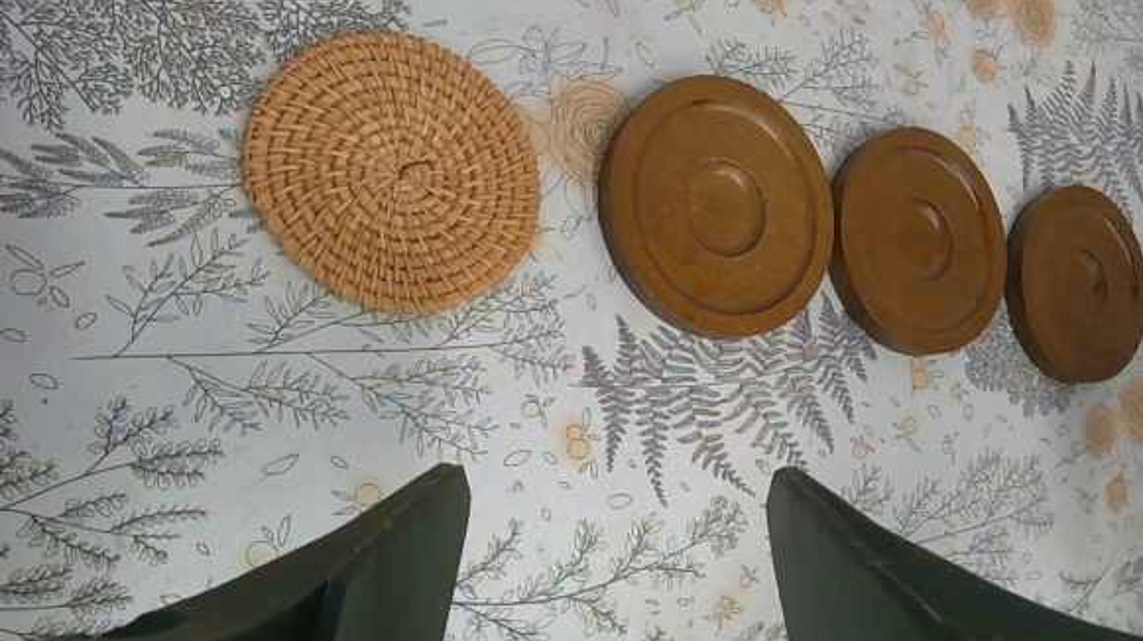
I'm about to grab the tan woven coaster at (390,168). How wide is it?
3.8 inches
